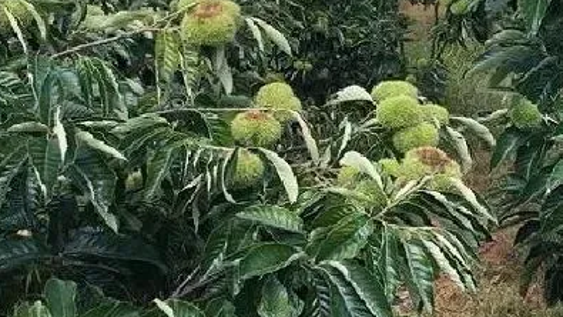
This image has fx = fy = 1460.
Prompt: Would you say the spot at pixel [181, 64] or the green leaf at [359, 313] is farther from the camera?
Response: the spot at pixel [181, 64]

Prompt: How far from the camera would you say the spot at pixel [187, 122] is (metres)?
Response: 2.26 m

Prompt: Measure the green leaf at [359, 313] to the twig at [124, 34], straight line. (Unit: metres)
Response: 0.63 m

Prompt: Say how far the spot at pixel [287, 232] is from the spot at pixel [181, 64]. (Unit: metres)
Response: 0.32 m

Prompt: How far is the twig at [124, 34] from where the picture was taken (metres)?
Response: 2.24 m

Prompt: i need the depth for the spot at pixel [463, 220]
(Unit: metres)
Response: 1.98 m

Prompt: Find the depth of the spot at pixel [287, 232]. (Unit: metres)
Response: 1.98 m

